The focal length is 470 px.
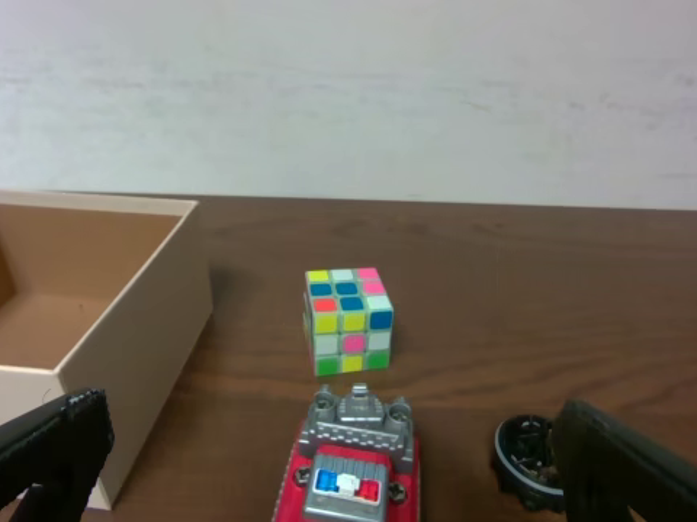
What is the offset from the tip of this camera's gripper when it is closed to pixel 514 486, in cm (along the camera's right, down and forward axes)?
(9.6, 9.0, 16.7)

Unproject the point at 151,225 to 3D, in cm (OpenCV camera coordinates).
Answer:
(-15.4, -2.8, 36.2)

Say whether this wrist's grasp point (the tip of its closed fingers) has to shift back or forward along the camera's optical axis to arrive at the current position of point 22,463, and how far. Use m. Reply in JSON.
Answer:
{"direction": "back", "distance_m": 0.024}

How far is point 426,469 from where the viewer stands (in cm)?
28.2

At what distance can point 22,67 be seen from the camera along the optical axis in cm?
52.7

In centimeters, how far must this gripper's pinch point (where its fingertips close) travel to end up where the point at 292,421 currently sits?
22.6

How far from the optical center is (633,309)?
0.43 metres

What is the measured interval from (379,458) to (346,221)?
0.38 meters

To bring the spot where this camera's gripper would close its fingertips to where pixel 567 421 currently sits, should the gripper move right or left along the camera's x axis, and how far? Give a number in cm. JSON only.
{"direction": "right", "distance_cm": 4.6}

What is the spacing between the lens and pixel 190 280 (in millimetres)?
343

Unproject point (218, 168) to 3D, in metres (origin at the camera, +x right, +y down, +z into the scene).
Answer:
(-0.167, -0.118, 0.596)

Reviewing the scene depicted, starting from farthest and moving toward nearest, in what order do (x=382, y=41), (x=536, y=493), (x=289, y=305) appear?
1. (x=382, y=41)
2. (x=289, y=305)
3. (x=536, y=493)

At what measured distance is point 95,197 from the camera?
360 mm

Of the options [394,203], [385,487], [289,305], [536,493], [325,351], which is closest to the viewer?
[385,487]

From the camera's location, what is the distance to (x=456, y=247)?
525 mm

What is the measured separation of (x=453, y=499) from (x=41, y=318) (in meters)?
0.35

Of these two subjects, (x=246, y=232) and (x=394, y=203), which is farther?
(x=394, y=203)

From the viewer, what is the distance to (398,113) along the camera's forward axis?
0.56 m

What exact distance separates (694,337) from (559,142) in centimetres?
28.0

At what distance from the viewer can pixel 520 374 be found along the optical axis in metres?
0.36

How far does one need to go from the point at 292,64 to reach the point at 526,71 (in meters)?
0.27

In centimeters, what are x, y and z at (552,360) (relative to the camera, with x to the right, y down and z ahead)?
(15.7, 7.7, 37.1)

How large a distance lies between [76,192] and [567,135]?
63.2 cm

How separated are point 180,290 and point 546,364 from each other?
278 millimetres

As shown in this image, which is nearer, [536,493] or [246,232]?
[536,493]

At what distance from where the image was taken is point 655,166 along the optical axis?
0.61m

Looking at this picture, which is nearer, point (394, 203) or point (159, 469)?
point (159, 469)
